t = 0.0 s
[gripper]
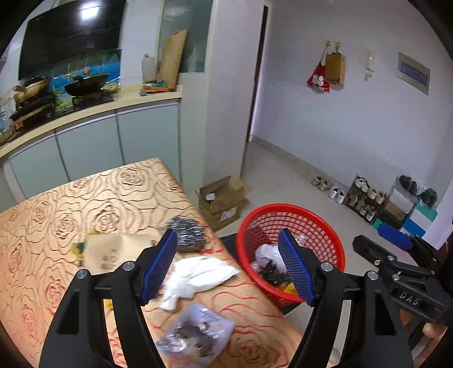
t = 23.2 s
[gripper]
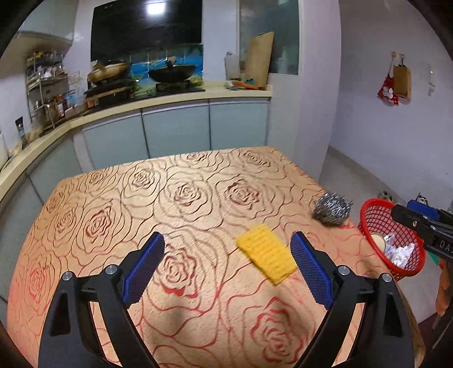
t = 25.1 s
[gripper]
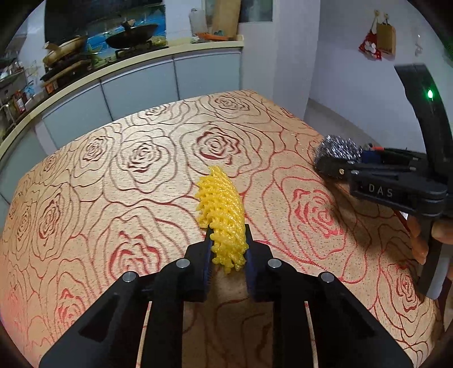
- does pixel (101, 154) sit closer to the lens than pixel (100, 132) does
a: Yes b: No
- a
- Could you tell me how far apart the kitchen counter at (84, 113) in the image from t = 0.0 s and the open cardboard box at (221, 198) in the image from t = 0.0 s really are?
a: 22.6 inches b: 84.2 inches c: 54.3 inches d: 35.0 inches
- d
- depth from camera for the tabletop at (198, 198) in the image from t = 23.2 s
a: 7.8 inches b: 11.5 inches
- b
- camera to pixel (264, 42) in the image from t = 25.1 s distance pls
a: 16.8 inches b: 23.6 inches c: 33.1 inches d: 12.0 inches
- b
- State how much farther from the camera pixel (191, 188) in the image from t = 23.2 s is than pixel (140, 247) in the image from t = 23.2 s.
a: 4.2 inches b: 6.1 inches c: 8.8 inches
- a
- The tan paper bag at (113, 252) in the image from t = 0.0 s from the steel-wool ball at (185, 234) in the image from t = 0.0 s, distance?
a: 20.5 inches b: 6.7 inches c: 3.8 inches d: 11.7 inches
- c
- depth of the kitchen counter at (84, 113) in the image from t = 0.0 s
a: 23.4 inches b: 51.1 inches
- a
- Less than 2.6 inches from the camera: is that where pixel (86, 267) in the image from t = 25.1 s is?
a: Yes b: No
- b
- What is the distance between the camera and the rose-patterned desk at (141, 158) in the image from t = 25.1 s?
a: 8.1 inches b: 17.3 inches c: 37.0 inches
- a
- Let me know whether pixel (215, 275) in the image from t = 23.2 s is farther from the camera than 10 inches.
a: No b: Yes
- a
